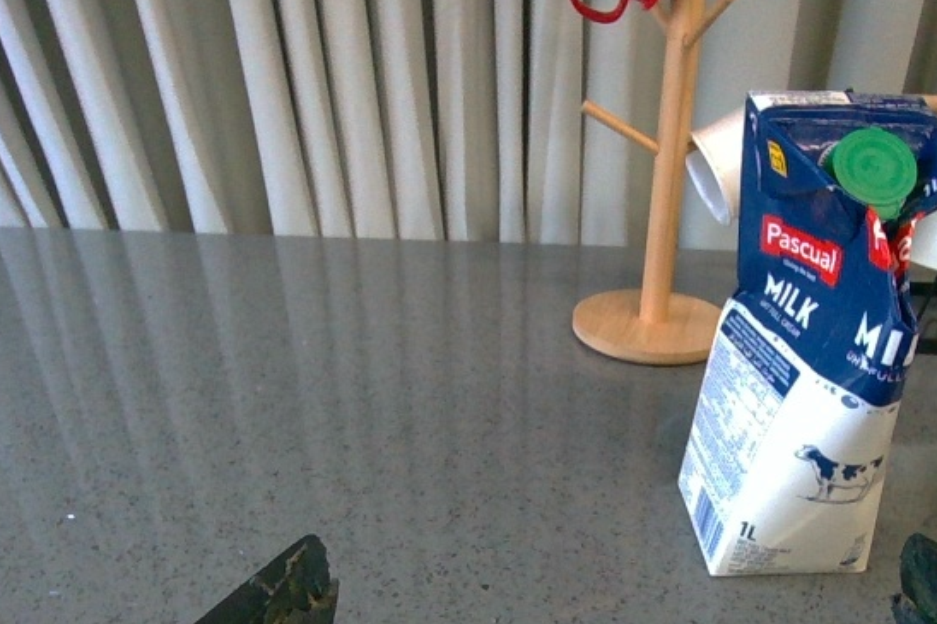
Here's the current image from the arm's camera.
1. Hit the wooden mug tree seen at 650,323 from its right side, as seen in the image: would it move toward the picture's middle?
Yes.
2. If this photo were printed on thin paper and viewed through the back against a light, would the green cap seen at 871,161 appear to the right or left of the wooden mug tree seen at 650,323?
Left.
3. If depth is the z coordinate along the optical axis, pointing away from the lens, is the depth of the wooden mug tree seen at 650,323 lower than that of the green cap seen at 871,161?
No.
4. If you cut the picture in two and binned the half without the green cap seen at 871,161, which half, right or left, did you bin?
Left.
